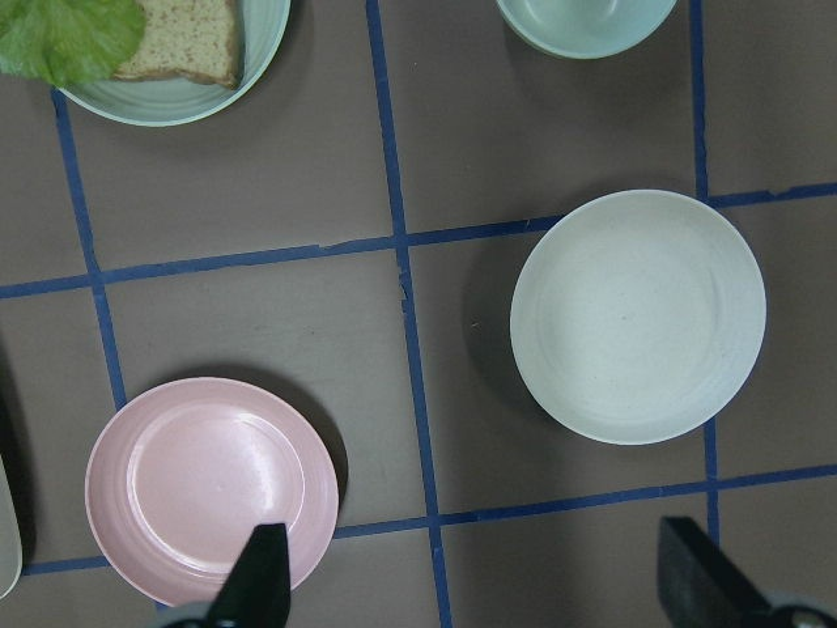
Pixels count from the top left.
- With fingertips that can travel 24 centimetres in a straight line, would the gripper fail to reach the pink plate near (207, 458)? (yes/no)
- Yes.
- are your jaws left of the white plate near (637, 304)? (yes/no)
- Yes.
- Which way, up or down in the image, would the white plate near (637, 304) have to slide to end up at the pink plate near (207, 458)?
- Down.
